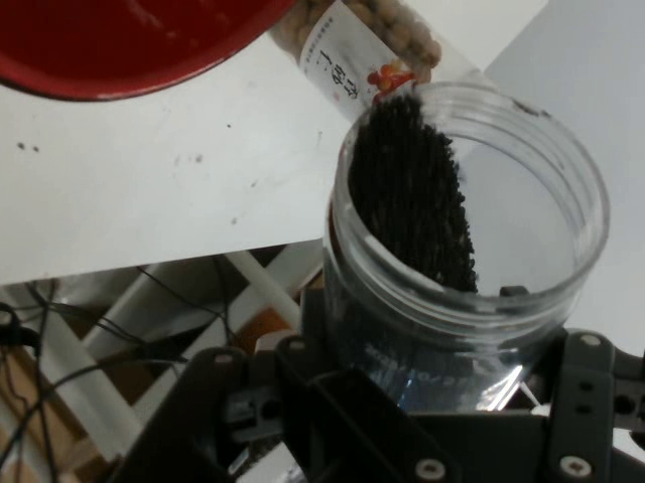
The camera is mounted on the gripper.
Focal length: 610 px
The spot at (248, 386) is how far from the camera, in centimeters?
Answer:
13.3
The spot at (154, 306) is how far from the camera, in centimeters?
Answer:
144.3
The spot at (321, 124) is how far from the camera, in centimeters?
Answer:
49.4
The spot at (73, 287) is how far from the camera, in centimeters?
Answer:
145.8
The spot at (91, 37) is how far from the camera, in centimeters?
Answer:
19.2
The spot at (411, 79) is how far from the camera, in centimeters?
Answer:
29.1
